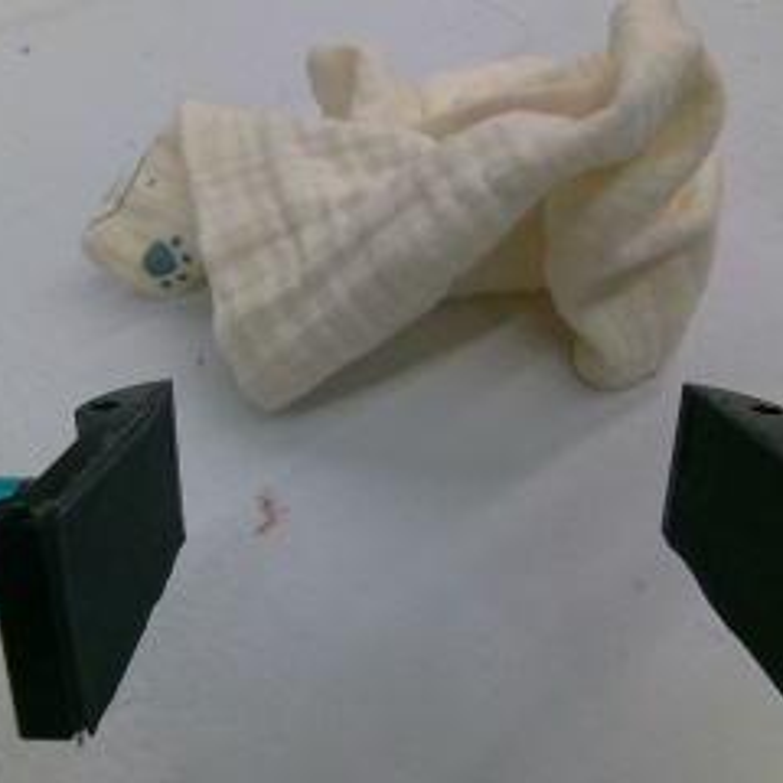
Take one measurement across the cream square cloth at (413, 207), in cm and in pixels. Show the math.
True size ≈ 17.6 cm
Endpoints: (85, 229), (720, 187)
Size in pixels = sqrt((720 - 85)^2 + (229 - 187)^2) = 636 px
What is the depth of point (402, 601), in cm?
15.8
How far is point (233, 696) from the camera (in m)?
0.145
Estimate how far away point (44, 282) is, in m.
0.224
